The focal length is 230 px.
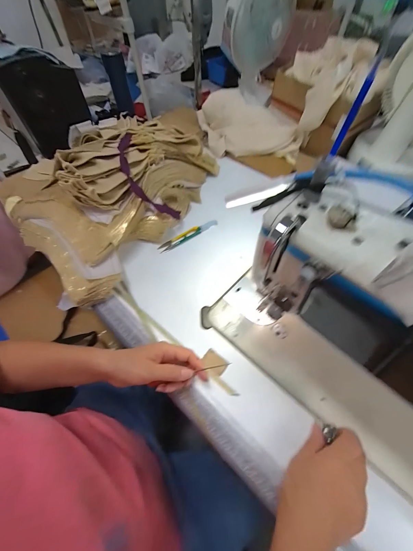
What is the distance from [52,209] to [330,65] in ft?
2.383

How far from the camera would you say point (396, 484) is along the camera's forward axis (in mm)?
277

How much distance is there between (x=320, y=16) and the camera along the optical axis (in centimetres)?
79.6

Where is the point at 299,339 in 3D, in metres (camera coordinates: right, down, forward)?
(0.151, 0.104, 0.375)

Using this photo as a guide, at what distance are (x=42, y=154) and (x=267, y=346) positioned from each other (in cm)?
83.1

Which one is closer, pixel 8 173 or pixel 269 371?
pixel 269 371

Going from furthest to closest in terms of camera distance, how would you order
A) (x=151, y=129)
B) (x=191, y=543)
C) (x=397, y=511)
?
(x=151, y=129)
(x=191, y=543)
(x=397, y=511)

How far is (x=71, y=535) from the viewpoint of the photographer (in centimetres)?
19.3

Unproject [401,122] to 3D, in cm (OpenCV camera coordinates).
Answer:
(44.7, -35.2, 52.7)

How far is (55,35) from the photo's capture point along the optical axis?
1208 mm

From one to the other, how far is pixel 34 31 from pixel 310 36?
134.5cm

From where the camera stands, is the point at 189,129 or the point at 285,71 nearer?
the point at 285,71

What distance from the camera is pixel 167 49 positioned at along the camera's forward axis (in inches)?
45.30

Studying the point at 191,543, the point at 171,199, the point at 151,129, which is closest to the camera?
the point at 191,543

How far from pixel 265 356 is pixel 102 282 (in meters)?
0.301

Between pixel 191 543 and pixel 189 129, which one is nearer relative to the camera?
pixel 191 543

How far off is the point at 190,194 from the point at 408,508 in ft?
2.063

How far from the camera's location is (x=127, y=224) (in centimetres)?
44.6

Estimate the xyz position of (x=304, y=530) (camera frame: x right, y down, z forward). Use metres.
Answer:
(0.097, 0.253, 0.228)

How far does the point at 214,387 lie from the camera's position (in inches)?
13.27

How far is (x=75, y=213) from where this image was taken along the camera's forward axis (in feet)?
1.490

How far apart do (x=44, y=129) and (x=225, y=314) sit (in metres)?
0.725

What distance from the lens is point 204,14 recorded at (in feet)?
3.486
